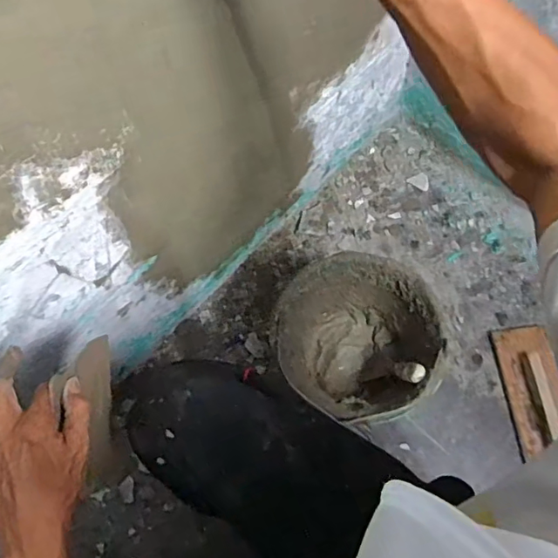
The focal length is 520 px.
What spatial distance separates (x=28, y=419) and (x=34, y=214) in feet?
0.695

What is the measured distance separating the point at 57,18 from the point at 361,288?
24.82 inches

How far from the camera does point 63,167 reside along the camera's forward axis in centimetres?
53.9

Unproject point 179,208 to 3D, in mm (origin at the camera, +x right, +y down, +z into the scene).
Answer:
(-144, -102, 752)

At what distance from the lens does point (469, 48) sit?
14.05 inches

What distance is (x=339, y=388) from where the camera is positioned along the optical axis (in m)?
0.958

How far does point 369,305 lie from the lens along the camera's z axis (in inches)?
37.46

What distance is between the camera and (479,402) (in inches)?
36.91

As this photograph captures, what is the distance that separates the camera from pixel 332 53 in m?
0.824

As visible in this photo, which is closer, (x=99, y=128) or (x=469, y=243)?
(x=99, y=128)

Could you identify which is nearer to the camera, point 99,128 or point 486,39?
point 486,39

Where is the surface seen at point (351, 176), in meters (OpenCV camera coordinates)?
(0.158, -0.222, 1.129)

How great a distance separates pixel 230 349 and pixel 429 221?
0.488m

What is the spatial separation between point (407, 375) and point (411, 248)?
343 mm

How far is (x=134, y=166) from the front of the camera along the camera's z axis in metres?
0.618

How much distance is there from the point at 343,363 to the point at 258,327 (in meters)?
0.175

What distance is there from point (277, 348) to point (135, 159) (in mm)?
364

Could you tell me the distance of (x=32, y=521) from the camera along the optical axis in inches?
17.50

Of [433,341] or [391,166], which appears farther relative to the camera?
[391,166]

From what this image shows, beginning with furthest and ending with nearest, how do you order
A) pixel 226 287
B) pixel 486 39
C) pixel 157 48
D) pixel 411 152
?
pixel 411 152 > pixel 226 287 > pixel 157 48 > pixel 486 39

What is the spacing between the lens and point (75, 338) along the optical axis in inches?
30.00

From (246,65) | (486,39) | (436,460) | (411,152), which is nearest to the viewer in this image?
(486,39)

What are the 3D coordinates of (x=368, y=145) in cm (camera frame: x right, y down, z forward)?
(19.8, -29.6, 115.2)
